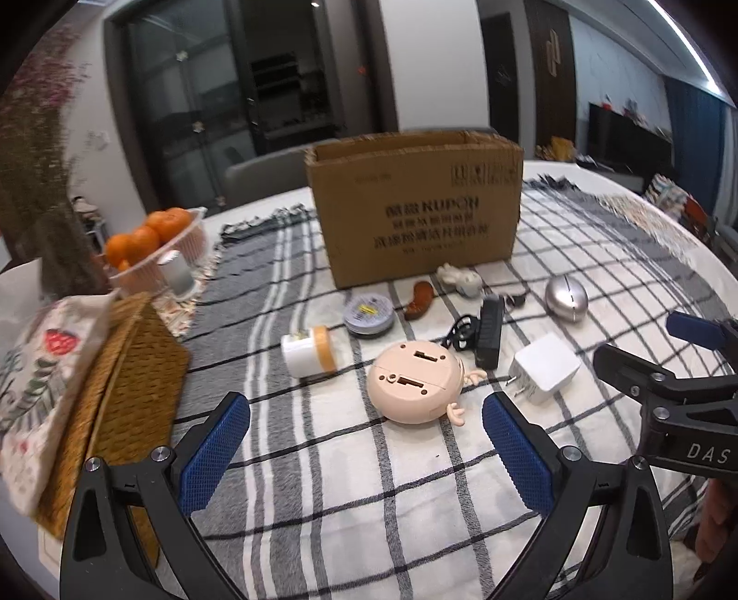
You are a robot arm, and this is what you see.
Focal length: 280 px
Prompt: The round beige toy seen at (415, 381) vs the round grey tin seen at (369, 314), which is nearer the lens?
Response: round beige toy

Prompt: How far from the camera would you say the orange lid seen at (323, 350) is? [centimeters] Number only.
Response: 22.6

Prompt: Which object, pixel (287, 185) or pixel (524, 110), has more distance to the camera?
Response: pixel (524, 110)

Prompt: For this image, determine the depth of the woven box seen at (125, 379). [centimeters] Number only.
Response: 16.7

